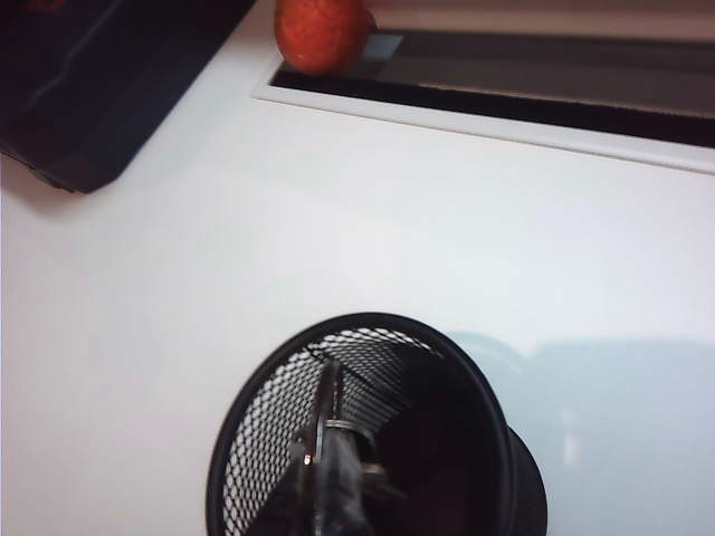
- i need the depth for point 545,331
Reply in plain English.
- Point 545,331 is at a depth of 0.233 meters.
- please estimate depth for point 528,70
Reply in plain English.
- Measured from the camera, point 528,70 is 0.315 meters away.
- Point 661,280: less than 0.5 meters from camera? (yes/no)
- Yes
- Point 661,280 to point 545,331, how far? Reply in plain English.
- Straight-line distance, point 661,280 to point 545,331: 0.053 meters.
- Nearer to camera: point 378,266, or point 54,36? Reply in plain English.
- In the depth comparison of point 378,266 and point 54,36, the closer one is point 378,266.
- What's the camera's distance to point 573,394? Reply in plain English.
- As far as I can tell, point 573,394 is 0.215 meters from the camera.
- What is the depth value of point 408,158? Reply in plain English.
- The estimated depth of point 408,158 from the camera is 0.322 meters.
